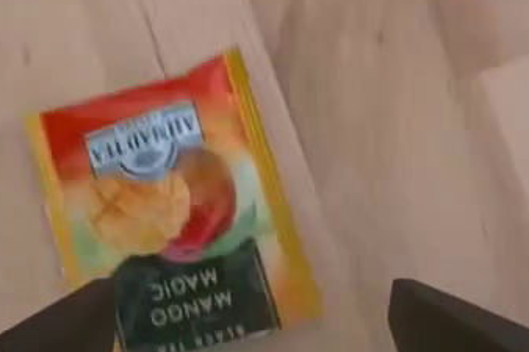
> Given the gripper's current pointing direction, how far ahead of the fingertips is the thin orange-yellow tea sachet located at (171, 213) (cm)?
around 3.4 cm
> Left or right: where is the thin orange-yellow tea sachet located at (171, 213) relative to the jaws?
left
